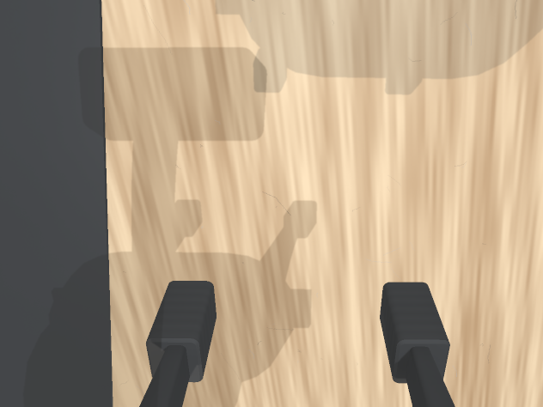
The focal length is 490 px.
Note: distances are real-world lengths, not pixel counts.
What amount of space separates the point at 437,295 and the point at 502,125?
8.5 cm

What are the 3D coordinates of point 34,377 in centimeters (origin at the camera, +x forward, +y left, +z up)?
(26.5, 12.4, -9.1)

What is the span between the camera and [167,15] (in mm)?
184

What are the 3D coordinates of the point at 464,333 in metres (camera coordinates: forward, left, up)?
(0.237, -0.095, -0.064)

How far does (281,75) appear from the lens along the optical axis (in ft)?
0.624

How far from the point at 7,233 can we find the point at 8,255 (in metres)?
0.012

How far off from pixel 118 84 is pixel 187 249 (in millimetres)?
77

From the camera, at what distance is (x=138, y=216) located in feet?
0.727

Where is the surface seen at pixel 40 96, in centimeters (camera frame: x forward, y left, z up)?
(19.9, 9.1, 4.2)

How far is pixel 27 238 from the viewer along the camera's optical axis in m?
0.228

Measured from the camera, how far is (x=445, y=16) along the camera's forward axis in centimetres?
17.6

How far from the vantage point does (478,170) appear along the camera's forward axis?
20.1 centimetres

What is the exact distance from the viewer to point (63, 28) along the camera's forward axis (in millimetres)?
187

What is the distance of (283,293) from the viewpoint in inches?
9.21

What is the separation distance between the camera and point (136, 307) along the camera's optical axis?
24.4 cm

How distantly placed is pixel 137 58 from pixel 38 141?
2.19 inches
